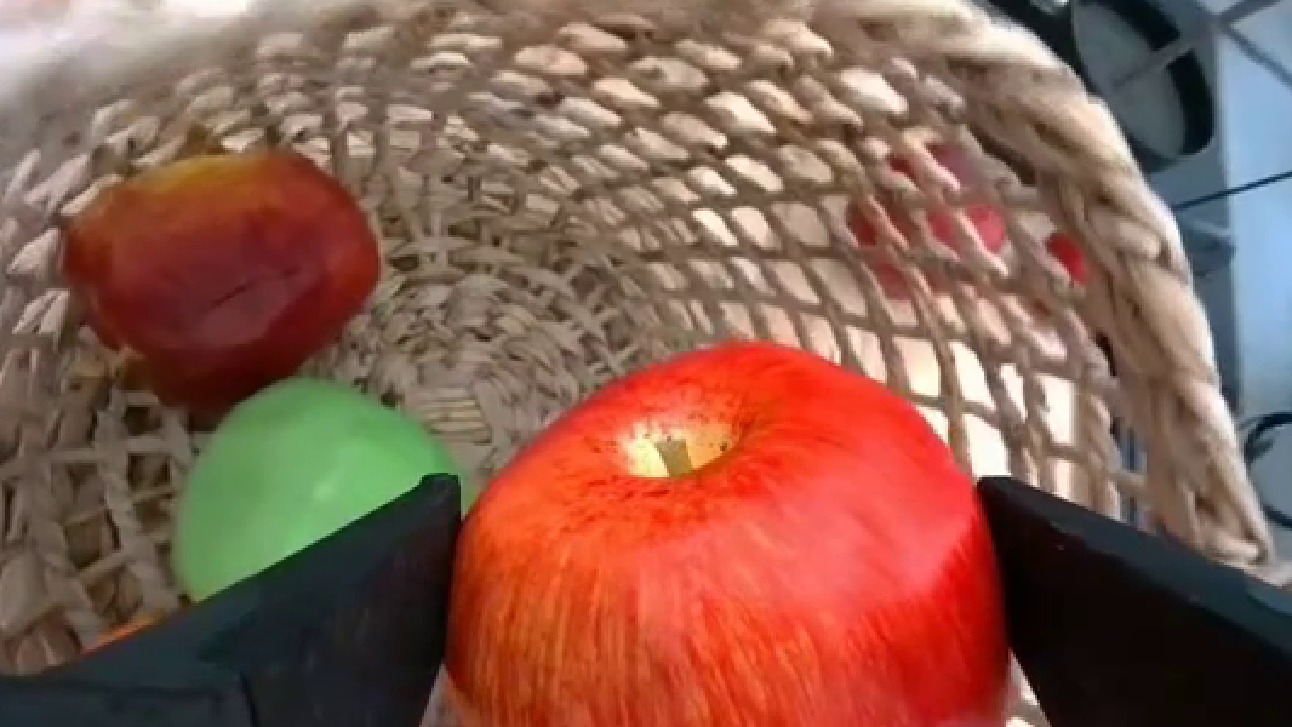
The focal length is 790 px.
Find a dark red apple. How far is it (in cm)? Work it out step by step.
Pixel: (219, 270)
Edges: (101, 334), (352, 198)
Size in the image = sqrt((352 - 101)**2 + (334 - 198)**2) = 285 px
Real size ~ 8.3 cm
Depth = focal length * real size / size in the image = 790 * 8.3 / 285 = 23.0 cm
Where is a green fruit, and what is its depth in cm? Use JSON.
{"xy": [284, 485], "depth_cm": 20.8}
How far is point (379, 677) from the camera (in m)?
0.077
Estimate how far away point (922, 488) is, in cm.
9.0
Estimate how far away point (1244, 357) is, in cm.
218.7
